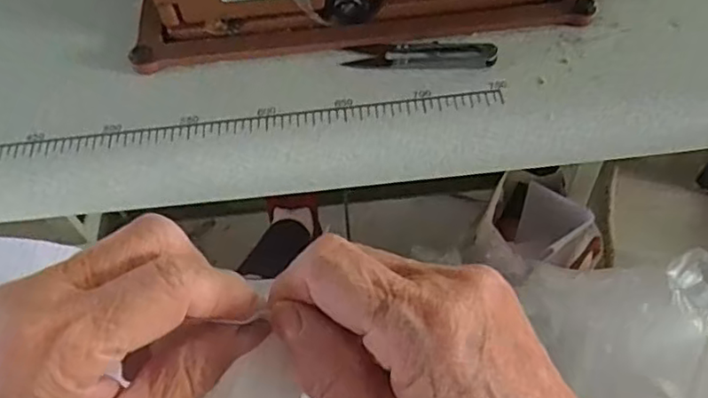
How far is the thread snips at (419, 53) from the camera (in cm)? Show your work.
Endpoints: (344, 50), (497, 50)
Physical span ≈ 10.4 cm
Span in pixels = 497 − 344 = 153 px
Focal length ≈ 620 px
Distance from the camera = focal length × physical span / span in pixels = 620 × 10.4 / 153 = 42.1 cm
